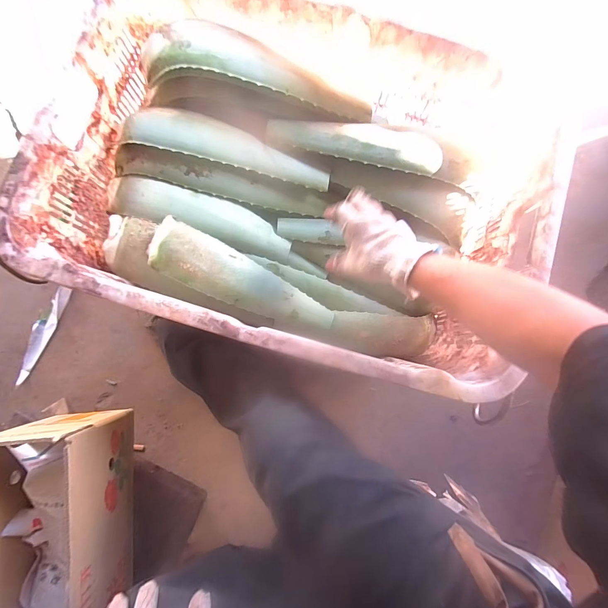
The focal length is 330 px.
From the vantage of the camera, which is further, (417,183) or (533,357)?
(417,183)

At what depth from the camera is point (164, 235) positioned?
483 mm

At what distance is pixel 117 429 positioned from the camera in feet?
1.831

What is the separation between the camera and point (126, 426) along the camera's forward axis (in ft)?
1.931

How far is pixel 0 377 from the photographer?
0.732 meters

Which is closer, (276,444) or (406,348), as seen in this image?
(276,444)

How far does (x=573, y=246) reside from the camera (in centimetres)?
81.9

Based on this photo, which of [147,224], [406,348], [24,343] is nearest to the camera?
[147,224]

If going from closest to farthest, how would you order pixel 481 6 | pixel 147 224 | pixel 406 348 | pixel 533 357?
pixel 533 357
pixel 147 224
pixel 406 348
pixel 481 6

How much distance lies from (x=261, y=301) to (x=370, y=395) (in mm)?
397

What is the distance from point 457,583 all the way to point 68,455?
0.465 metres

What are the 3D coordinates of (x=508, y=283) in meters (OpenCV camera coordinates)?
(0.192, -0.020, 0.310)

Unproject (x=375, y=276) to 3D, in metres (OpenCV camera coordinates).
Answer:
(0.092, -0.036, 0.422)

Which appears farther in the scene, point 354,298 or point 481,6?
point 481,6

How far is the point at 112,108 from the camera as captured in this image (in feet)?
1.725

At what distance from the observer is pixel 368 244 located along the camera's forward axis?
16.41 inches

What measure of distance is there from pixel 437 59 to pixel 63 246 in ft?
2.026

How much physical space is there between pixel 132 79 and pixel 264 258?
0.364m

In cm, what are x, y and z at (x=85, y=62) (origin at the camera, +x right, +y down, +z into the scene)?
(-30.3, -33.5, 45.7)

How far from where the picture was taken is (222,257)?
496 millimetres

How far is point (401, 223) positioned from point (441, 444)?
573 mm

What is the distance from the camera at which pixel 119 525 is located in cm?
55.0

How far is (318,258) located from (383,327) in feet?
0.553
